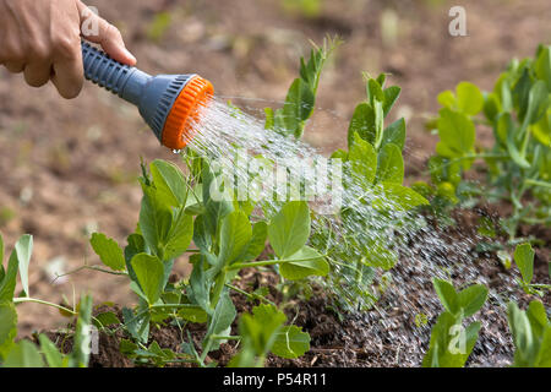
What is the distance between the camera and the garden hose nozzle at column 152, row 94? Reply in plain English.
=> Depth: 91.1 centimeters.
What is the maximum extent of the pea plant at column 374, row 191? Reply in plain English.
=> About 19.2 centimeters.
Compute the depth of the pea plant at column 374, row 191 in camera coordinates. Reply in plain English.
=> Around 87.0 centimeters.
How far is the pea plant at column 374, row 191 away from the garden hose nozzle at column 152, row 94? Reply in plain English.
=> About 20.6 centimeters apart.
